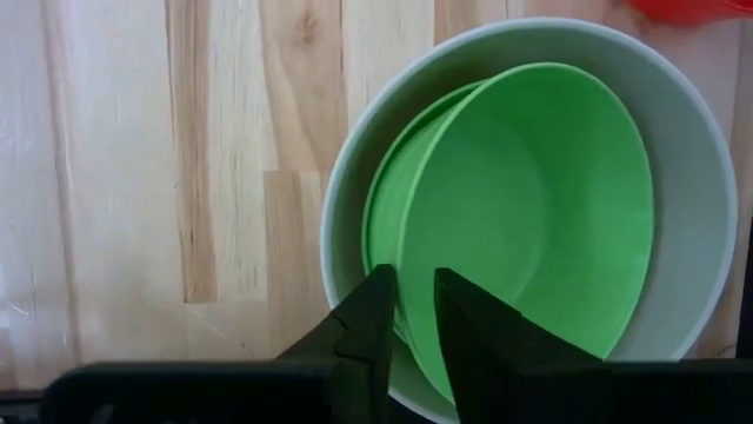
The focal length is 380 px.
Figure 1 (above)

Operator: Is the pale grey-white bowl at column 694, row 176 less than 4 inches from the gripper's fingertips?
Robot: No.
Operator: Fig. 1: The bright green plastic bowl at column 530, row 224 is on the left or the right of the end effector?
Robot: right
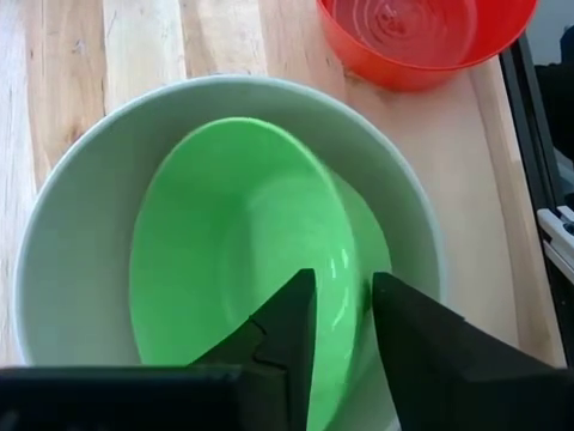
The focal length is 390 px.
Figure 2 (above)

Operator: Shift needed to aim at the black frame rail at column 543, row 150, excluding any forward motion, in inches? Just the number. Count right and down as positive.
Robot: 5.1, -0.6
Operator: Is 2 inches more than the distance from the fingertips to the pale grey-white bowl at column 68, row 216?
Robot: No.
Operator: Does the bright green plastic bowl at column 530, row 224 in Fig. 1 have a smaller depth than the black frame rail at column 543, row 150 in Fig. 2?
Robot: Yes.
